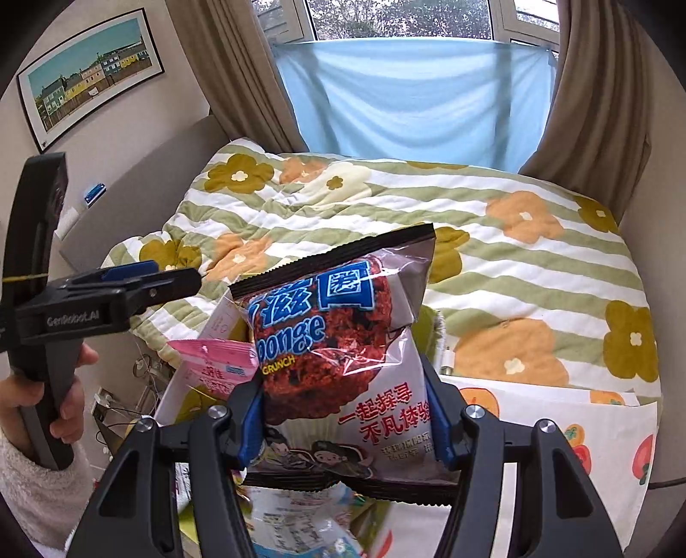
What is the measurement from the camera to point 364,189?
2.823 feet

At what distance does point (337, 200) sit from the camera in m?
0.863

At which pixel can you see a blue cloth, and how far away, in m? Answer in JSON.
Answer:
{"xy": [412, 99], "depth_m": 0.925}

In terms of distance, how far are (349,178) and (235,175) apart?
47.7cm

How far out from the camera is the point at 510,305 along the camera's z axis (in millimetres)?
518

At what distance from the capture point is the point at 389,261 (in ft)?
0.331

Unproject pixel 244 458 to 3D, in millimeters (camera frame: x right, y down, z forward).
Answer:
(-31, 51, 65)

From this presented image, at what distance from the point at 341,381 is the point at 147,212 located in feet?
3.907

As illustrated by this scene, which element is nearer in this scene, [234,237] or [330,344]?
[330,344]

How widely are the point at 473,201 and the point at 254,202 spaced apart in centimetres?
77.6

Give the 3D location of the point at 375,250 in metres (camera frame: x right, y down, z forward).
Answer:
(0.013, -0.017, 0.106)

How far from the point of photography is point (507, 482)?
210mm

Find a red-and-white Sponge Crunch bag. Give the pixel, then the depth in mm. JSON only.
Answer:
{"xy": [343, 344], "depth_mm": 90}

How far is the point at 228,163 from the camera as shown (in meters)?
0.968

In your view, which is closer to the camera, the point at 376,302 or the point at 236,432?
the point at 236,432

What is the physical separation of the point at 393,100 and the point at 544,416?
1.265m

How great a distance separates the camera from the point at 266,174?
98.0 centimetres

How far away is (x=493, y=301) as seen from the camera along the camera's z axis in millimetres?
529
